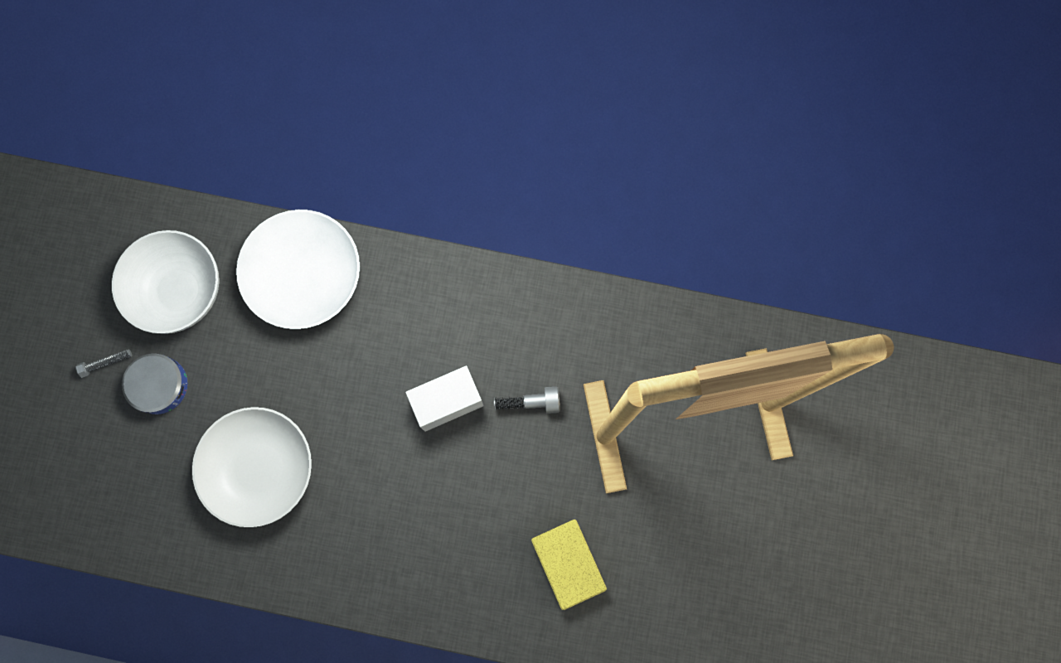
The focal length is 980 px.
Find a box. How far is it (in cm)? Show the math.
Position in the image: (444, 399)
Edges: (413, 412), (474, 386)
Span in pixels = √((474 - 413)² + (412 - 386)²) = 66 px
True span ≈ 9.2 cm
Distance from the camera = focal length · true span / span in pixels = 980 · 9.2 / 66 = 136.6 cm
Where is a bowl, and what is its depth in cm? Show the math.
Position in the image: (165, 282)
Edges: (112, 282), (218, 282)
Span in pixels = 218 - 112 = 106 px
True span ≈ 14.8 cm
Distance from the camera = focal length · true span / span in pixels = 980 · 14.8 / 106 = 136.8 cm
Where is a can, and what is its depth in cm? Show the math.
Position in the image: (154, 384)
Edges: (126, 370), (182, 398)
Span in pixels = √((182 - 126)² + (398 - 370)²) = 63 px
True span ≈ 9.1 cm
Distance from the camera = focal length · true span / span in pixels = 980 · 9.1 / 63 = 141.6 cm
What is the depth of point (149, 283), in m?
1.457
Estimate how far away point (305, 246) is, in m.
1.470
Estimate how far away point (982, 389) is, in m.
1.433
